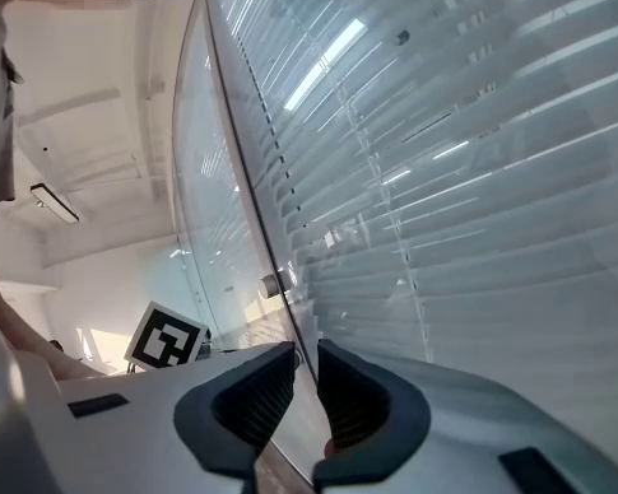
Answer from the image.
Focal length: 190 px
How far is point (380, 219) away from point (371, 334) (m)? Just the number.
0.121
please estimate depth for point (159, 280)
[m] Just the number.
3.347
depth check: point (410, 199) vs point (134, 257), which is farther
point (134, 257)
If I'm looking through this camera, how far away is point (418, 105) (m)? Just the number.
0.106
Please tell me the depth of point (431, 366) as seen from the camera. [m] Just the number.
0.141
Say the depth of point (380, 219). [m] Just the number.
0.156
